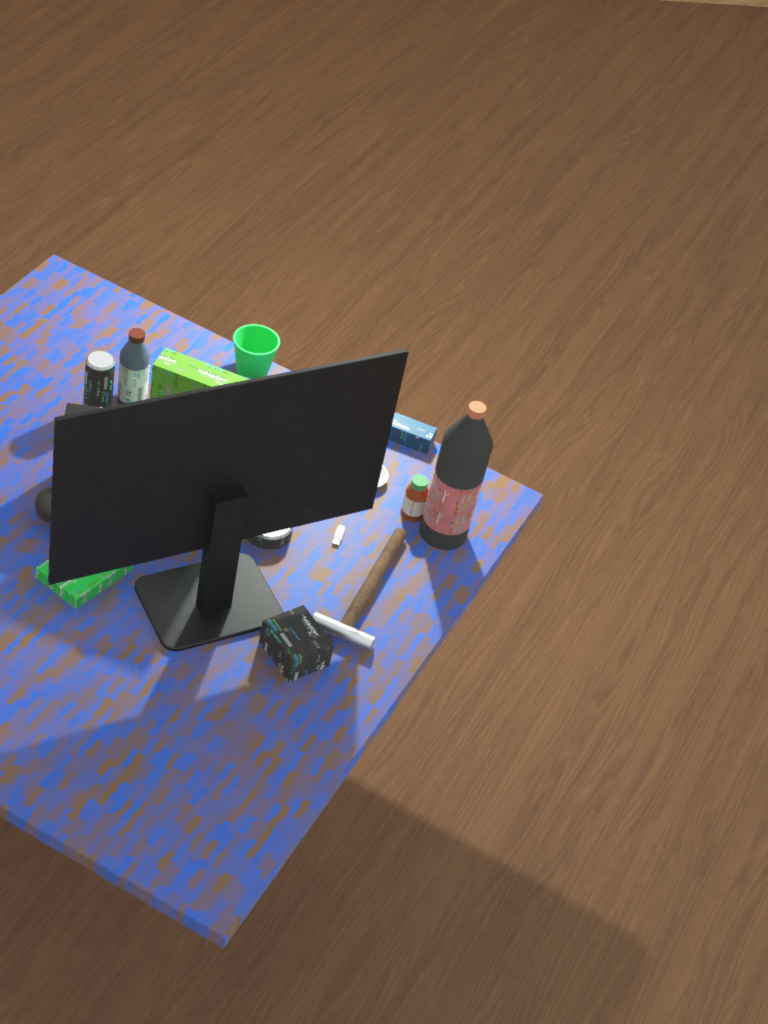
Question: In terms of distance from the camera, does the point at (408,2) exceed the box at (296,643)?
Answer: Yes

Question: How far off is the monitor at (217,485) from whoever took this picture in feet? Tell me briefly.
Answer: Close to 9 ft.

Question: I'd like the distance from the camera to the bottle at (457,480). I need it in feet. Tell me briefly.
Answer: About 10 ft from the camera.

Question: Give me the depth of the point at (429,491). I need it in feet. Tell me briefly.
Answer: Maybe 10 ft.

Question: How far apart, point to point, are the bottle at (457,480) and the point at (104,469) in feet? Tell me briefly.
Answer: Looks like 2 ft.

Question: From the viewpoint of this shot, is the point at (255,351) under 7 ft away?
Answer: No

Question: Range to the point at (475,456) in feet? Tell me briefly.
Answer: Around 10 ft.

Question: what depth is the point at (481,239) at
I need it in feet. Tell me briefly.
Answer: Close to 16 ft.

